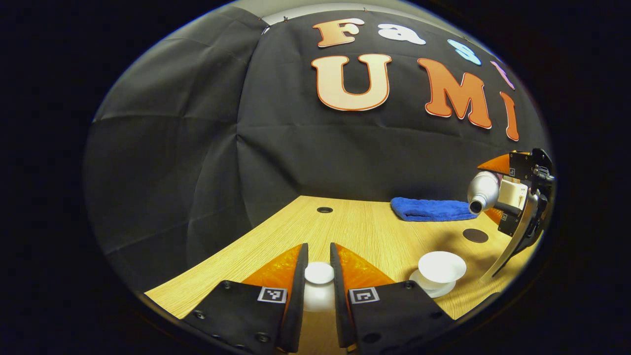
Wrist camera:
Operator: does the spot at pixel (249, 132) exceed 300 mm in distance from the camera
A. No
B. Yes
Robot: B
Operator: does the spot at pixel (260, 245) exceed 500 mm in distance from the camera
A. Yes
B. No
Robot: B
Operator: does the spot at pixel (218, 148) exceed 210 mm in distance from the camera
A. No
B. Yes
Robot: B
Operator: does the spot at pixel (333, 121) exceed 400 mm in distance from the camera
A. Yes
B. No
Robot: A
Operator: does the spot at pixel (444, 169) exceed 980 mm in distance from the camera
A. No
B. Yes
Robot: A
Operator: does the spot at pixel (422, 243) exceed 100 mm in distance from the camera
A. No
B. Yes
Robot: B
